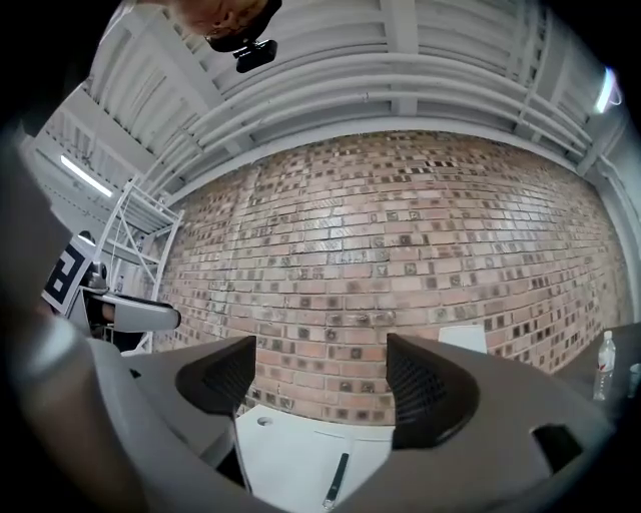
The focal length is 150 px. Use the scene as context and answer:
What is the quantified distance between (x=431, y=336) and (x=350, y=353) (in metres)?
0.30

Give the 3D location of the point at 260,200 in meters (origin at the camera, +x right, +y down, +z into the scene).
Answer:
(-0.392, -0.372, 0.892)

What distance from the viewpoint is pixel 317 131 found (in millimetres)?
1044

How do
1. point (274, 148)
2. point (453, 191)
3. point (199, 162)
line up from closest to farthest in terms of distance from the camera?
point (453, 191) → point (274, 148) → point (199, 162)

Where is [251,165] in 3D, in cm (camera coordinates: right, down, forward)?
(-60.4, -79.9, 110.9)

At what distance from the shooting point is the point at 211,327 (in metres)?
0.67

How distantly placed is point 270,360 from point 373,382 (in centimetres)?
40.8

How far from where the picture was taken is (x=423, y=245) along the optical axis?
0.55 m

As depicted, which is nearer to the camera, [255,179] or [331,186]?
[331,186]

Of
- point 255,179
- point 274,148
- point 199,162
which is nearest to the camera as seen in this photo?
point 255,179

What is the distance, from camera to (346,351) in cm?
49.4

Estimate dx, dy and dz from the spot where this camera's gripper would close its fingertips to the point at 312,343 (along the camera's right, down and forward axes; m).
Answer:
(-0.029, 0.266, 0.426)

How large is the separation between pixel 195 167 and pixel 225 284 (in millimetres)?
1862

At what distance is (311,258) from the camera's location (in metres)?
0.66

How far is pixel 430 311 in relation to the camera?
463mm

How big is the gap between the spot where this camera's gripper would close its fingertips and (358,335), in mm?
473

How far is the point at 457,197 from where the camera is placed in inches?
22.35

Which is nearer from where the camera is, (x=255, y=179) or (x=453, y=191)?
(x=453, y=191)

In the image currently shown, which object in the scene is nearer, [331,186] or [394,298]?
[394,298]

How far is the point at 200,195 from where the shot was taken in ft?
4.04

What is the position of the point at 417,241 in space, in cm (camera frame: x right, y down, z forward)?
(38.5, -7.0, 55.8)

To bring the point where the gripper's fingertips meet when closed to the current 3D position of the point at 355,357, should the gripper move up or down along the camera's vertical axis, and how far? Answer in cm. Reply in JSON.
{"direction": "down", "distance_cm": 29.5}

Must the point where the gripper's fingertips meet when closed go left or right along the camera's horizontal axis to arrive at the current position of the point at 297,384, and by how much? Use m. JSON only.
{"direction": "left", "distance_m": 0.089}

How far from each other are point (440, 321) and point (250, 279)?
2.711 ft

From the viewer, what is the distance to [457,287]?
0.46 metres

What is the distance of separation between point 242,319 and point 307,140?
51.44 inches

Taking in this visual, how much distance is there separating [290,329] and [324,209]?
56.6 centimetres
